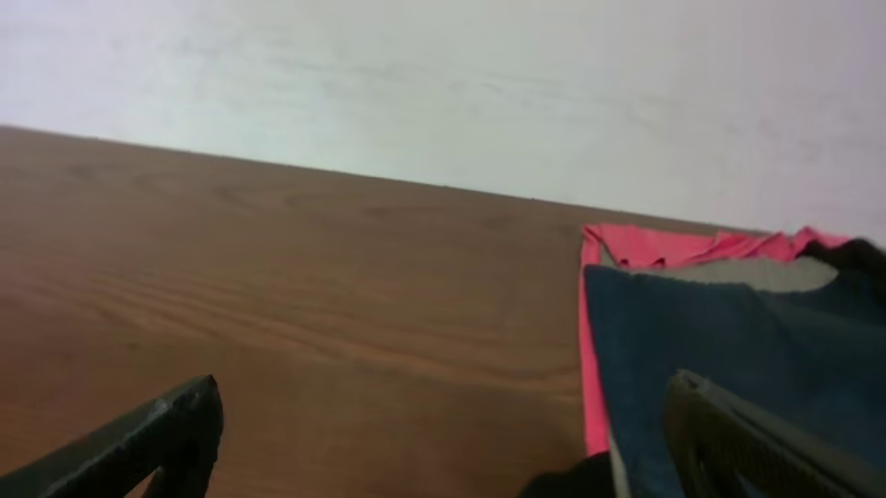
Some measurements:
The lateral offset of the cloth at 644,248 from the gripper fingertips is 0.214 m right.
Only counting the approach direction, the cloth at 644,248 is forward of the fingertip plane by 0.359 m.
